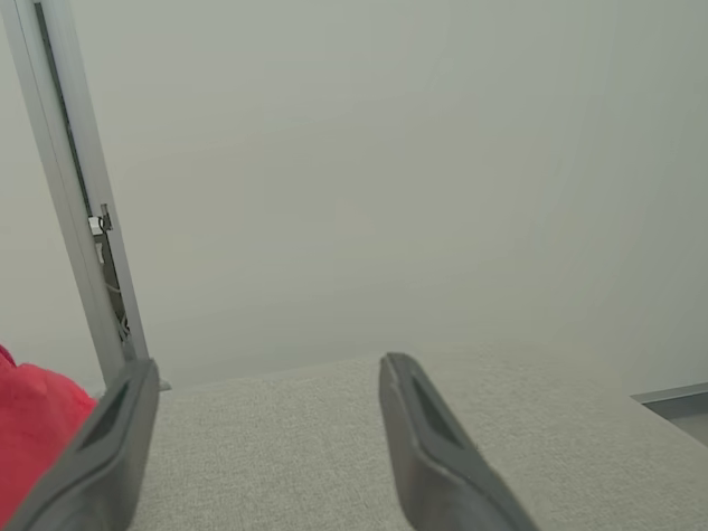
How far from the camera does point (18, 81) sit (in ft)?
1.930

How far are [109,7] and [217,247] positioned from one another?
313 millimetres

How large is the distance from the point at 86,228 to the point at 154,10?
0.906 feet

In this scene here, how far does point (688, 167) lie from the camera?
83.8 centimetres

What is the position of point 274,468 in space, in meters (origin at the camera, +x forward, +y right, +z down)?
(0.349, -0.051, 0.131)

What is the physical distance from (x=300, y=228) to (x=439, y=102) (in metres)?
0.235

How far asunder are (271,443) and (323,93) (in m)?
0.457

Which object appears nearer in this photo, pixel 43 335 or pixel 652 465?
pixel 652 465

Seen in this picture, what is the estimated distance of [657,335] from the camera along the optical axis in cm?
92.4

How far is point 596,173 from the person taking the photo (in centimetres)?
80.7

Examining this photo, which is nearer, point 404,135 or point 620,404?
point 620,404

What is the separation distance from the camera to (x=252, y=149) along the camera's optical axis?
27.05 inches

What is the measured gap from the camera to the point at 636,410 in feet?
1.343

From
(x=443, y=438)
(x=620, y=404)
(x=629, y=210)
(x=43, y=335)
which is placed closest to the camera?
(x=443, y=438)

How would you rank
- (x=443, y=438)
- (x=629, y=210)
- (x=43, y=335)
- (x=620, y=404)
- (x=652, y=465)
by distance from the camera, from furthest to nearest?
(x=629, y=210)
(x=43, y=335)
(x=620, y=404)
(x=652, y=465)
(x=443, y=438)

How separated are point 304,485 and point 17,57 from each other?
0.572m

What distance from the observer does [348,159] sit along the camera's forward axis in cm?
72.0

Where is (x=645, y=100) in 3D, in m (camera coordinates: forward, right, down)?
(0.791, 0.376, -0.216)

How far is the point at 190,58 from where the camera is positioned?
2.090 feet

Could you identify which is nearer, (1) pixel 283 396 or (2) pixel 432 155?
(1) pixel 283 396

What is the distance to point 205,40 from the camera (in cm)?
63.5

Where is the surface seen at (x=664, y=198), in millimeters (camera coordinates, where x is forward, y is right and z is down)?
(845, 427, -92)

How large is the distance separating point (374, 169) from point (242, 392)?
1.246 ft
